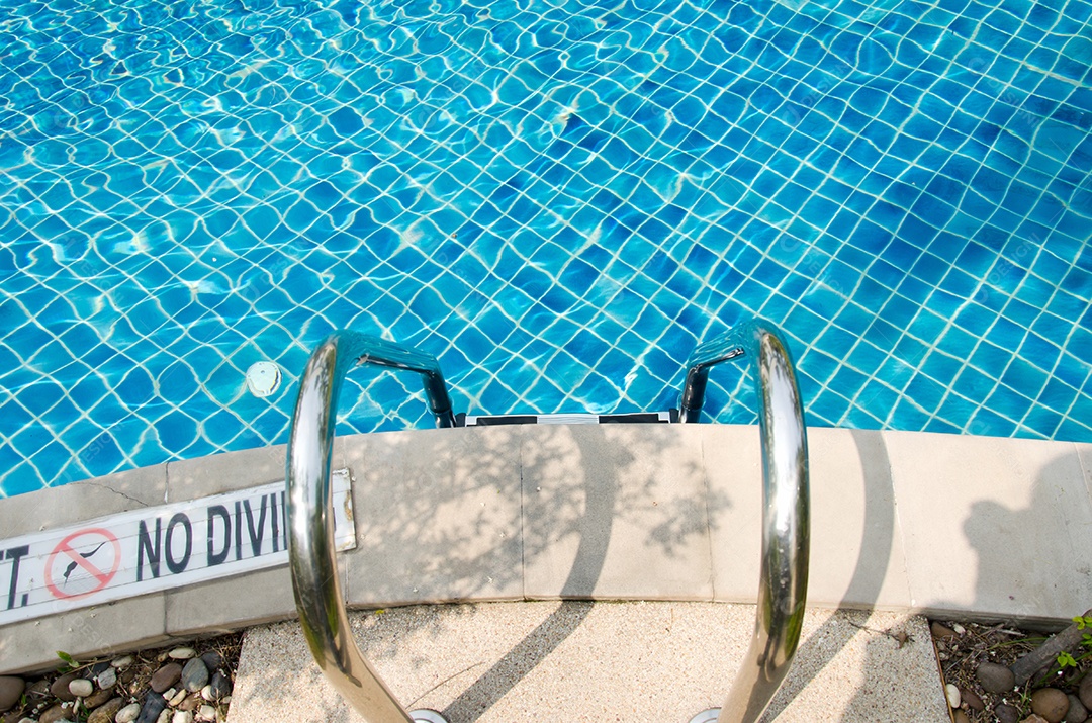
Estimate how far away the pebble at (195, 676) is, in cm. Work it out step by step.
Edges: (195, 657), (195, 692)
Physical span ≈ 12.5 cm
Apparent span = 692 − 657 = 35 px
Focal length ≈ 800 px
Depth = focal length × physical span / apparent span = 800 × 12.5 / 35 = 285.7 cm
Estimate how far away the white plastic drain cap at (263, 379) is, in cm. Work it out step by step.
Edges: (262, 361), (262, 398)
Physical span ≈ 20.5 cm
Apparent span = 398 − 361 = 37 px
Depth = focal length × physical span / apparent span = 800 × 20.5 / 37 = 443.2 cm
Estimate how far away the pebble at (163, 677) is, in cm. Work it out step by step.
Edges: (151, 689), (180, 664)
Physical span ≈ 13.6 cm
Apparent span = √((180 − 151)² + (689 − 664)²) = 38 px
Depth = focal length × physical span / apparent span = 800 × 13.6 / 38 = 286.3 cm
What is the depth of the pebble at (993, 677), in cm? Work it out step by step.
Edges: (976, 677), (1015, 678)
Physical span ≈ 13.2 cm
Apparent span = √((1015 − 976)² + (678 − 677)²) = 39 px
Depth = focal length × physical span / apparent span = 800 × 13.2 / 39 = 270.8 cm
